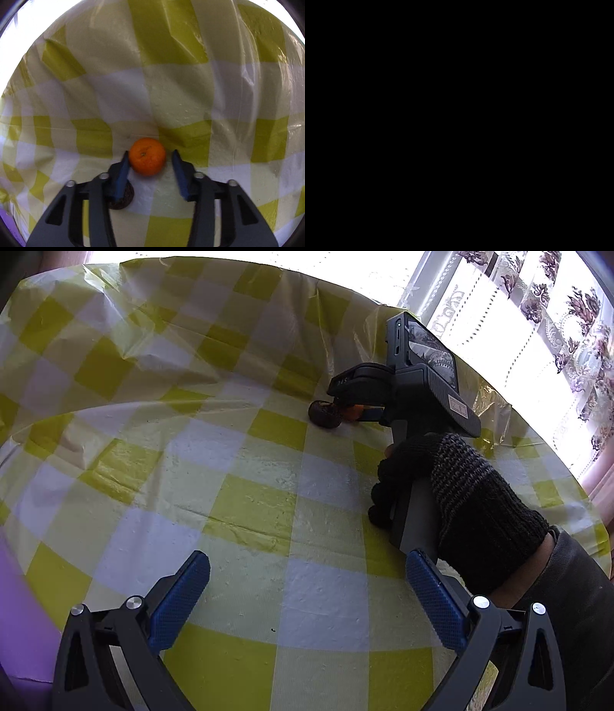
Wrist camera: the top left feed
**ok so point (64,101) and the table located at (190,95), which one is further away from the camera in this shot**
My answer is point (64,101).

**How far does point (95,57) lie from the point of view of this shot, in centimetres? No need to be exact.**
Roughly 7 centimetres from the viewpoint.

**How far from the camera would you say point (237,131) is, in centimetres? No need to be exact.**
Point (237,131) sits about 9 centimetres away.

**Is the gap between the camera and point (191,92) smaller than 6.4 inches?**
yes

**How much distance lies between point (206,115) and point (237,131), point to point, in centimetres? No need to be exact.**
approx 4 centimetres

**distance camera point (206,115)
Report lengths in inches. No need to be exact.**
Around 4 inches.

